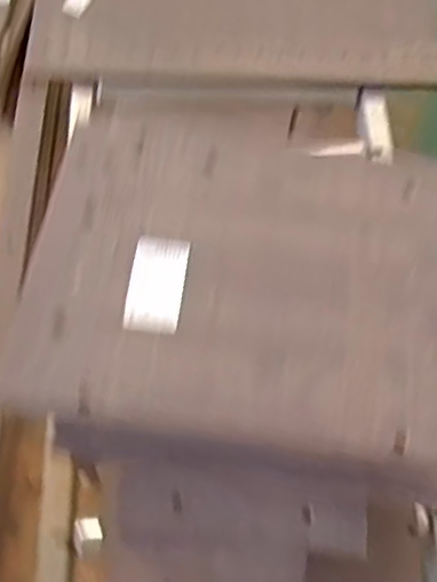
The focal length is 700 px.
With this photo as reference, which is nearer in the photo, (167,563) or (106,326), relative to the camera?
(106,326)

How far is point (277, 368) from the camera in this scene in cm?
49.6

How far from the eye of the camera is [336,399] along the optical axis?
1.598ft

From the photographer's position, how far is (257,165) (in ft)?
1.944

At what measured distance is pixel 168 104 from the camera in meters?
1.352

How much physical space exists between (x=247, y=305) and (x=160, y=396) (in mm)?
95

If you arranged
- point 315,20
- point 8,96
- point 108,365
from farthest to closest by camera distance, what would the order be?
point 8,96 > point 315,20 > point 108,365

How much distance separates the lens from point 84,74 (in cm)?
134.9

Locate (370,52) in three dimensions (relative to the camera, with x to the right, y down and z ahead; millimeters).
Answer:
(286, -448, 1348)

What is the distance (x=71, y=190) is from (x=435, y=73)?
976mm

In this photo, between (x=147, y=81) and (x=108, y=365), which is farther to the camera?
(x=147, y=81)

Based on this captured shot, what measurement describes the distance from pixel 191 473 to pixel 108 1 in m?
1.159

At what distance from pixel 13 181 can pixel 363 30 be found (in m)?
0.762

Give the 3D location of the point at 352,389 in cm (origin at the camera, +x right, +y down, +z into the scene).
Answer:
(9.5, 7.0, 49.0)

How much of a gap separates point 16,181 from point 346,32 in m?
0.723

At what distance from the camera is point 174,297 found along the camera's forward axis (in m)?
0.533

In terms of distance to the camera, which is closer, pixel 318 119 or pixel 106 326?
pixel 106 326

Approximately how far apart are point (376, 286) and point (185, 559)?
35.4cm

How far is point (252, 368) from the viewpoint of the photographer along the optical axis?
0.495 meters

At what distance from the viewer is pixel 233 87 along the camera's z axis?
4.409ft

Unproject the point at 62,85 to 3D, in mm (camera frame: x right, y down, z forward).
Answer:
(-289, -381, 1359)

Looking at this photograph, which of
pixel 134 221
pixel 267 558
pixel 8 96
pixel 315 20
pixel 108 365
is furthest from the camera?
pixel 8 96

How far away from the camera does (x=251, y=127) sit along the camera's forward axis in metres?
1.386
